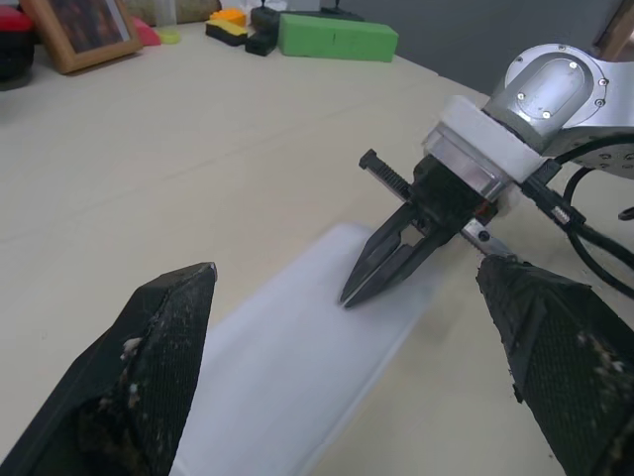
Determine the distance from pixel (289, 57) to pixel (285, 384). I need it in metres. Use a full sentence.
A straight line from pixel (289, 57) to pixel (285, 384) would be 0.567 metres long.
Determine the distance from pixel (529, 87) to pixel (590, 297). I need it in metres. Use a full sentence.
A straight line from pixel (529, 87) to pixel (590, 297) would be 0.189 metres long.
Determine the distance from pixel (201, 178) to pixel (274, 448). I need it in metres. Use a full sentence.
A straight line from pixel (201, 178) to pixel (274, 448) would be 0.240 metres long.
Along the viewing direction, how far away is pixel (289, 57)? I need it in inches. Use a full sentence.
From where the picture was taken, pixel (289, 57) is about 25.3 inches away.
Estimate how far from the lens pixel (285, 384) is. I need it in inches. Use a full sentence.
From the lens, pixel (285, 384) is about 8.9 inches away.
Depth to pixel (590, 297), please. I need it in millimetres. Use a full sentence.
The camera sees pixel (590, 297) at a depth of 72 millimetres.
